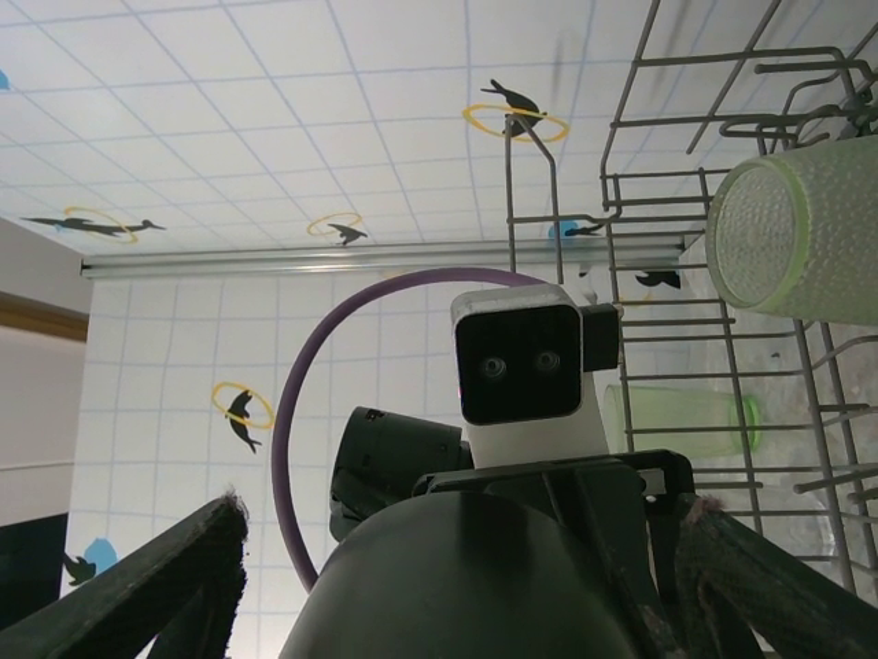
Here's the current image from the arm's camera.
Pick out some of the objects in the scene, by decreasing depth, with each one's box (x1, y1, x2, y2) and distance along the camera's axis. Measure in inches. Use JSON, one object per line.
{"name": "light green plastic cup", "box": [602, 384, 761, 459], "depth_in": 21.1}
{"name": "light green plastic cup", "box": [705, 136, 878, 325], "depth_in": 6.9}

